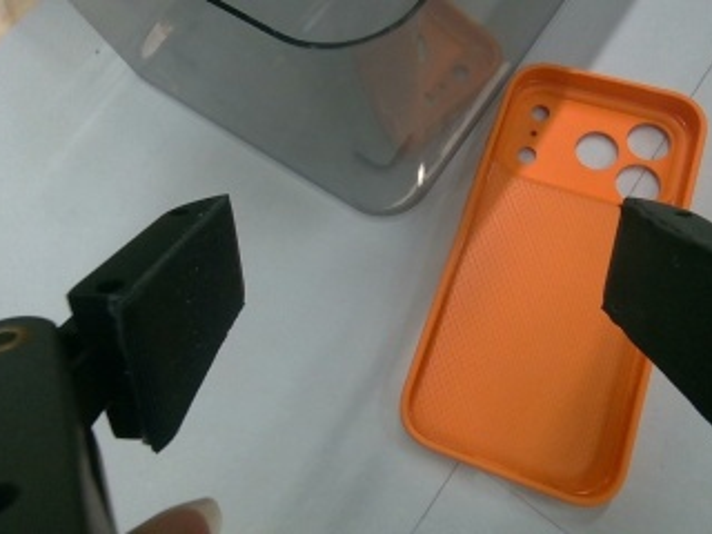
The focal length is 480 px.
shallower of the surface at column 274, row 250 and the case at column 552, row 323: The case at column 552, row 323.
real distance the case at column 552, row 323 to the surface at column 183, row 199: 6 inches.
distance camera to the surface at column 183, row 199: 8 inches.
